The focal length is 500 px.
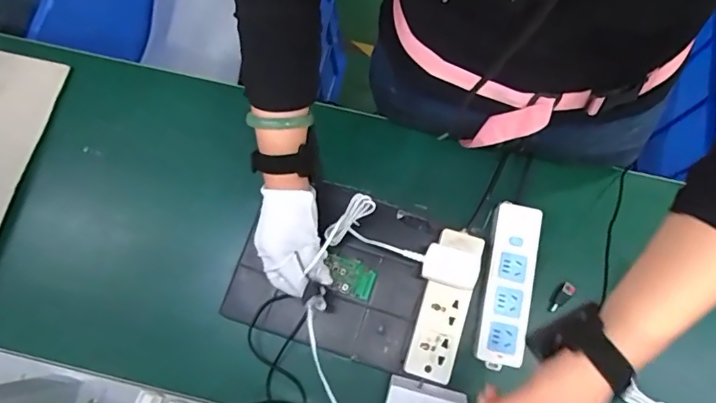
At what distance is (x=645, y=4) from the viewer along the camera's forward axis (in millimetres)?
426

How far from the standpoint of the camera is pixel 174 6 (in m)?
1.052

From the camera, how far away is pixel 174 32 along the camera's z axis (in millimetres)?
1041

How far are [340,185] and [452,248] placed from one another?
0.570ft

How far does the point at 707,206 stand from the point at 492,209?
0.937 feet

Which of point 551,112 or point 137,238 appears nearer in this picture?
point 551,112

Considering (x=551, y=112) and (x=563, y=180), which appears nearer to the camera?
(x=551, y=112)

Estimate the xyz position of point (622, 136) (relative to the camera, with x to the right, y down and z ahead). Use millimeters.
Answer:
(312, -76, 575)

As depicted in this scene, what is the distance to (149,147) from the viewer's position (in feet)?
2.300

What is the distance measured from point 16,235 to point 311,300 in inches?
15.83

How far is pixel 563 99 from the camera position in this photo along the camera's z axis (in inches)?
18.82

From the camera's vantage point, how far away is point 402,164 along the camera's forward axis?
67.3 cm

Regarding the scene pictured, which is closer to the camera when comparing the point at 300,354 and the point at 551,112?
the point at 551,112

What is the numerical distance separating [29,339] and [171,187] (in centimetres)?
24.2

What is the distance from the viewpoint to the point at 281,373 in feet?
2.034

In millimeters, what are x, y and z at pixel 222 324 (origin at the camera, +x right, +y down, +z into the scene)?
(-179, 163, 684)

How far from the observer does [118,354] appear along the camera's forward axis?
648mm

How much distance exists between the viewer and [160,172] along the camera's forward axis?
2.287 ft

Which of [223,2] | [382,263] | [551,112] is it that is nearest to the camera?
[551,112]

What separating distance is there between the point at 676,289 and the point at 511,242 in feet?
0.833

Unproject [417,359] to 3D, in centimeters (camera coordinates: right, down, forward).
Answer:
(6.7, 17.6, 56.4)

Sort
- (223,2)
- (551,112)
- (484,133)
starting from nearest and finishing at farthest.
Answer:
(551,112) < (484,133) < (223,2)

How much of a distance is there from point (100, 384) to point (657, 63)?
0.702 metres
